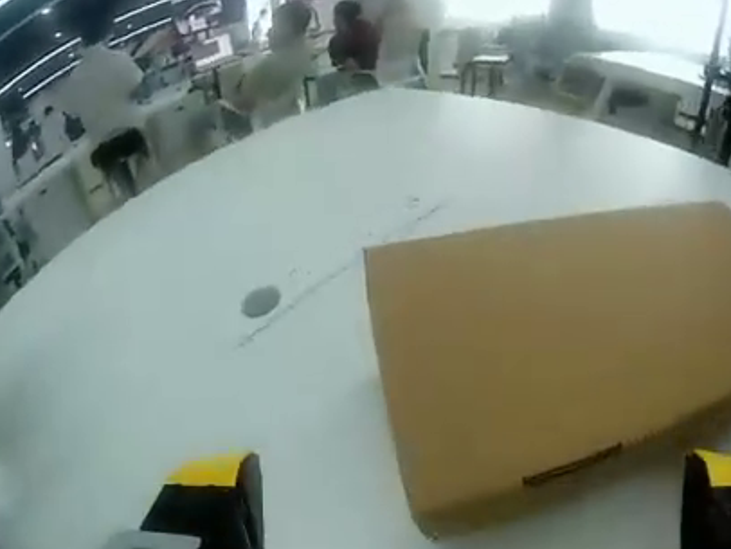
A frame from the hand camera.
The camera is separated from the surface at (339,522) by 0.189 meters.
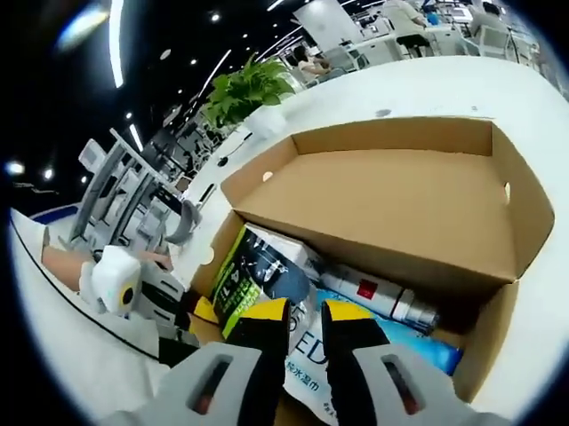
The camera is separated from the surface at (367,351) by 0.057 meters.
